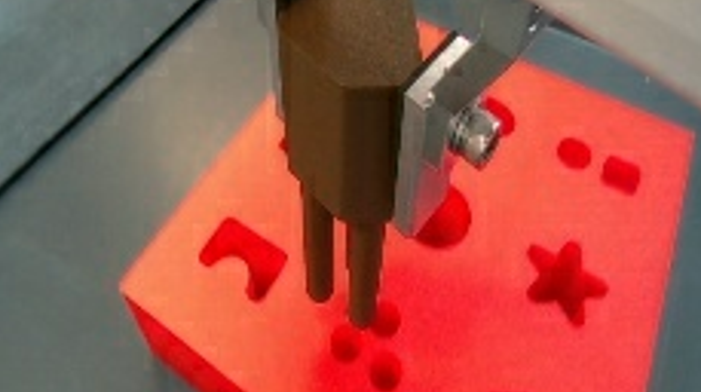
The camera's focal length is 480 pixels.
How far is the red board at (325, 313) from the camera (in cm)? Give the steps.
True size: about 24.2 cm
Endpoints: (128, 274), (648, 378)
Apparent size = sqrt((648 - 128)^2 + (378 - 274)^2) = 530 px
Distance = focal length * true size / apparent size = 480 * 24.2 / 530 = 21.9 cm
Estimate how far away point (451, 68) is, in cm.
10.9
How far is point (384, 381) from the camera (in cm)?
21.8
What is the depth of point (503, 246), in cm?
23.7
